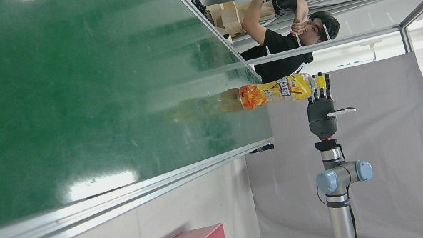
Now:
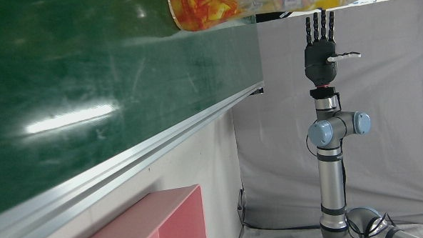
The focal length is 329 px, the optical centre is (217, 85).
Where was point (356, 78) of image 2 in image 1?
[358, 131]
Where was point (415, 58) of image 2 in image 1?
[410, 110]
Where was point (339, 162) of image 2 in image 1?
[347, 208]
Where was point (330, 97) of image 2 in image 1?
[334, 148]
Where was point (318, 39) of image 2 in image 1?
[318, 98]
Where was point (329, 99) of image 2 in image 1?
[333, 151]
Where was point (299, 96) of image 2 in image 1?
[307, 150]
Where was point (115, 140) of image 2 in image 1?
[180, 158]
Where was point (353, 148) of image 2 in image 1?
[364, 198]
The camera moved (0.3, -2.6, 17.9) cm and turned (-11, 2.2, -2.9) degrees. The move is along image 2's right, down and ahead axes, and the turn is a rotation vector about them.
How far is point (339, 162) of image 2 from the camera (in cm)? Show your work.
In image 1: (347, 208)
Lens distortion: small
Without the rotation = (347, 208) rotated by (11, -2.2, 2.9) degrees = (322, 144)
Disparity in y = 144 − 162 = -18 px
Pixels from centre = 144 − 85 = 59 px
Depth = (focal length × move down − pixels from centre × move ahead) ÷ disparity = (329 × (-2.6) − 59 × 17.9) ÷ (-18) = (-855.4 − 1056.1) ÷ (-18) = -1911.5 ÷ (-18) = 106.2 cm
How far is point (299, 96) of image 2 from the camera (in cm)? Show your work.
In image 1: (307, 150)
Lens distortion: small
Without the rotation = (307, 150) rotated by (11, -2.2, 2.9) degrees = (290, 90)
Disparity in x = 290 − 299 = -9 px, too small to triangulate
Depth by eye ≈ 153.0 cm
